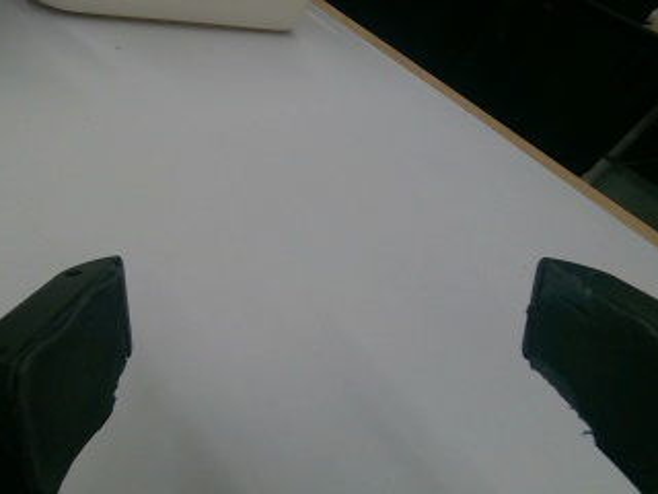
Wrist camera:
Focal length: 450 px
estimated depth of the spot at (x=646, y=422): 7.1 cm.
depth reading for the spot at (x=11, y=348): 5.6 cm.
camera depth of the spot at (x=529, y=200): 35.5 cm.
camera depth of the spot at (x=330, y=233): 23.3 cm.
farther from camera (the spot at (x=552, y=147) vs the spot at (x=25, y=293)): The spot at (x=552, y=147).
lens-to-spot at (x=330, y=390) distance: 16.7 cm.
